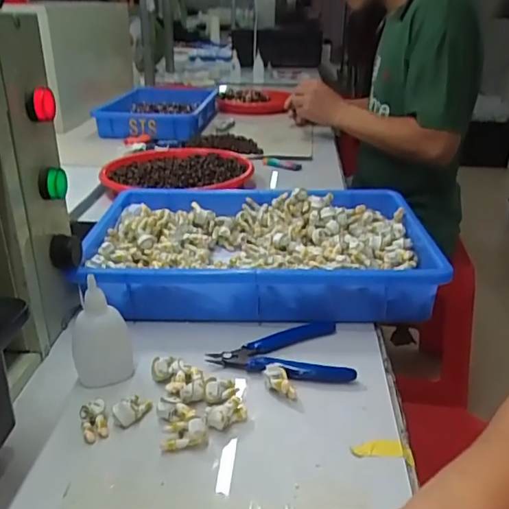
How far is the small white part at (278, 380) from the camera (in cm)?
42.4
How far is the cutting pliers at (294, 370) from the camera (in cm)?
47.1
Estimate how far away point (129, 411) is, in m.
0.392
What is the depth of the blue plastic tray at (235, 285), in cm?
61.2
